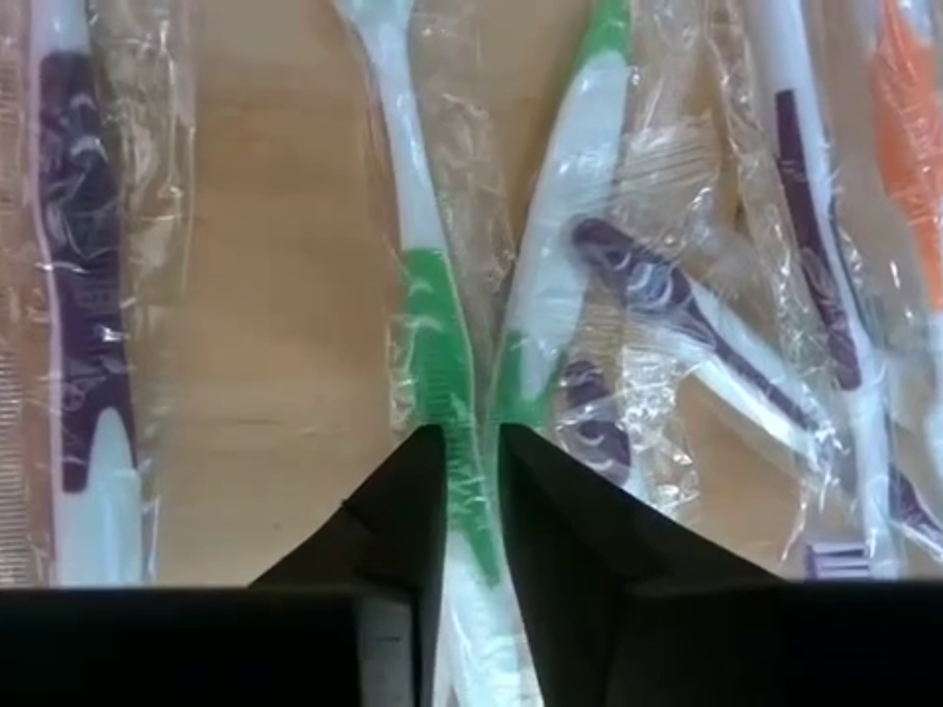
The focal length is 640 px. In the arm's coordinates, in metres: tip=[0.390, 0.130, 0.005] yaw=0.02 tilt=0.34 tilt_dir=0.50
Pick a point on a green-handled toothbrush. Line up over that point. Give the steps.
Green-handled toothbrush: at (439, 374)
Going straight down, the gripper lands at: (456, 434)
Offset right in the picture ≈ -0.003 m
Offset up in the picture ≈ 0.011 m
Picture right, in the arm's axes = (cos(yaw), sin(yaw)) = (cos(0.02), sin(0.02)) = (1.000, 0.020)
Picture up, in the arm's axes = (-sin(yaw), cos(yaw)) = (-0.020, 1.000)
Move = offset right × picture right + offset up × picture up = -0.003 × (1.000, 0.020) + 0.011 × (-0.020, 1.000) = (-0.003, 0.011) m
Target = tip + move = (0.390, 0.130) + (-0.003, 0.011) = (0.387, 0.141) m
Length of the move = √((-0.003)² + 0.011²) = 0.011 m
Lined up before moving (within 0.02 m)? 0.011 < 0.02, so yes
